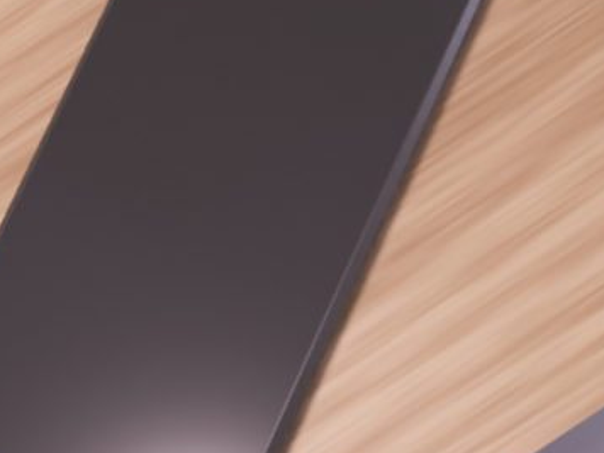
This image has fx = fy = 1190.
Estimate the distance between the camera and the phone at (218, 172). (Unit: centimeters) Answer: 23.4 centimetres
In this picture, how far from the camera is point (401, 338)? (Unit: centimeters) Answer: 23.0 centimetres
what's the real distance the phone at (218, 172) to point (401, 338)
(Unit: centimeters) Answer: 4.8 centimetres
